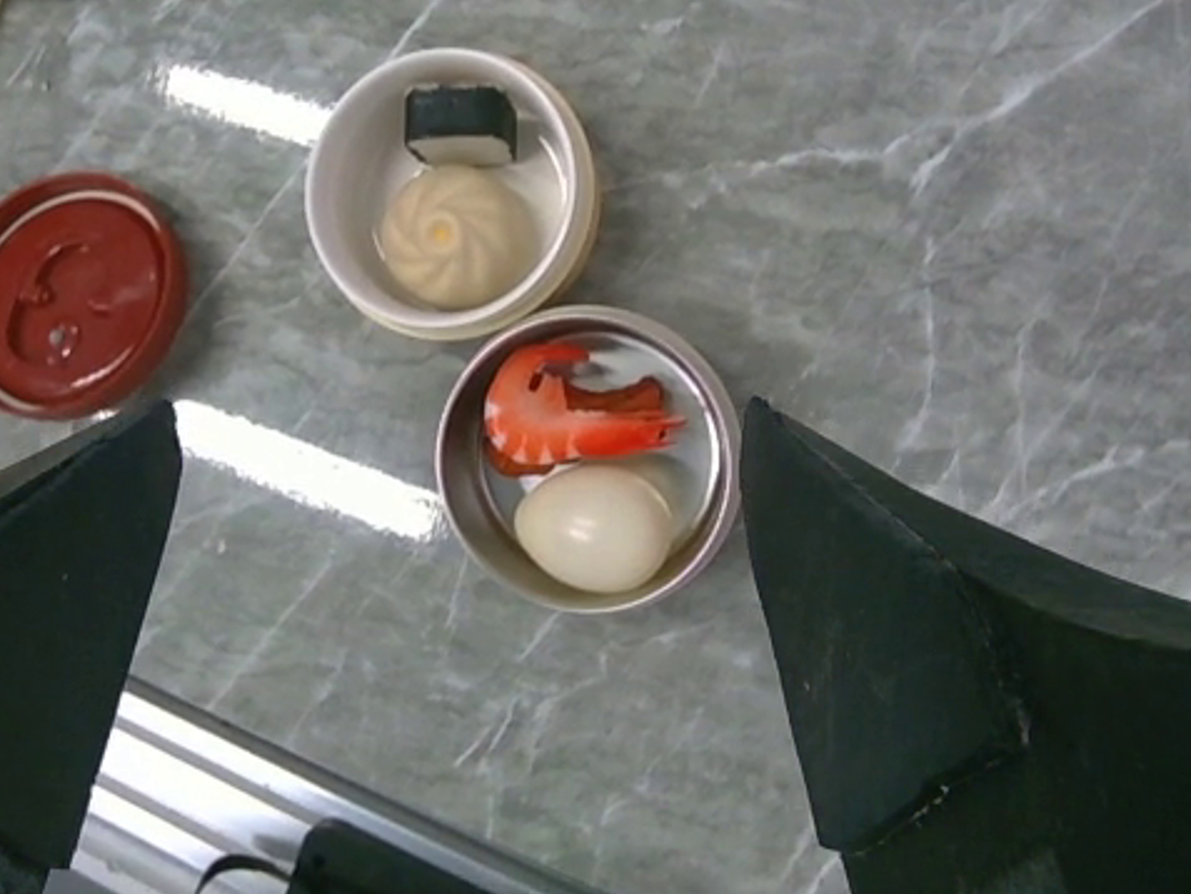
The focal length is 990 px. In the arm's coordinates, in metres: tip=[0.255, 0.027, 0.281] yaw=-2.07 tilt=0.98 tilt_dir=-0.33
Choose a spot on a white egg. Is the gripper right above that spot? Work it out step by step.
White egg: at (593, 528)
Spot straight below the gripper: (632, 400)
Error right in the picture ≈ -0.014 m
Error up in the picture ≈ -0.047 m
Picture right, in the arm's axes = (cos(yaw), sin(yaw)) = (cos(-2.07), sin(-2.07)) = (-0.479, -0.878)
Picture up, in the arm's axes = (-sin(yaw), cos(yaw)) = (0.878, -0.479)
Move = error right × picture right + error up × picture up = -0.014 × (-0.479, -0.878) + (-0.047) × (0.878, -0.479) = (-0.035, 0.035) m
Target = tip + move = (0.255, 0.027) + (-0.035, 0.035) = (0.220, 0.062) m
Distance to move = √((-0.035)² + 0.035²) = 0.049 m
Lined up (within 0.02 m)? 0.049 ≥ 0.02, so no
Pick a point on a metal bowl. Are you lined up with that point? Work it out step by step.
Metal bowl: at (465, 485)
Spot straight below the gripper: (632, 400)
Error right in the picture ≈ -0.069 m
Error up in the picture ≈ -0.035 m
Picture right, in the arm's axes = (cos(yaw), sin(yaw)) = (cos(-2.07), sin(-2.07)) = (-0.479, -0.878)
Picture up, in the arm's axes = (-sin(yaw), cos(yaw)) = (0.878, -0.479)
Move = error right × picture right + error up × picture up = -0.069 × (-0.479, -0.878) + (-0.035) × (0.878, -0.479) = (0.002, 0.077) m
Target = tip + move = (0.255, 0.027) + (0.002, 0.077) = (0.257, 0.104) m
Distance to move = √(0.002² + 0.077²) = 0.077 m
Lined up (within 0.02 m)? 0.077 ≥ 0.02, so no
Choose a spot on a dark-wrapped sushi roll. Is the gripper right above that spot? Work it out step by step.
Dark-wrapped sushi roll: at (460, 121)
Spot straight below the gripper: (632, 400)
Error right in the picture ≈ -0.063 m
Error up in the picture ≈ 0.107 m
Picture right, in the arm's axes = (cos(yaw), sin(yaw)) = (cos(-2.07), sin(-2.07)) = (-0.479, -0.878)
Picture up, in the arm's axes = (-sin(yaw), cos(yaw)) = (0.878, -0.479)
Move = error right × picture right + error up × picture up = -0.063 × (-0.479, -0.878) + 0.107 × (0.878, -0.479) = (0.124, 0.004) m
Target = tip + move = (0.255, 0.027) + (0.124, 0.004) = (0.379, 0.031) m
Distance to move = √(0.124² + 0.004²) = 0.124 m
Lined up (within 0.02 m)? 0.124 ≥ 0.02, so no
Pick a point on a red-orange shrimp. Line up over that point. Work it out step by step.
Red-orange shrimp: at (570, 410)
Spot straight below the gripper: (632, 400)
Error right in the picture ≈ -0.023 m
Error up in the picture ≈ -0.004 m
Picture right, in the arm's axes = (cos(yaw), sin(yaw)) = (cos(-2.07), sin(-2.07)) = (-0.479, -0.878)
Picture up, in the arm's axes = (-sin(yaw), cos(yaw)) = (0.878, -0.479)
Move = error right × picture right + error up × picture up = -0.023 × (-0.479, -0.878) + (-0.004) × (0.878, -0.479) = (0.008, 0.022) m
Target = tip + move = (0.255, 0.027) + (0.008, 0.022) = (0.263, 0.049) m
Distance to move = √(0.008² + 0.022²) = 0.023 m
Already lined up (within 0.02 m)? 0.023 ≥ 0.02, so no
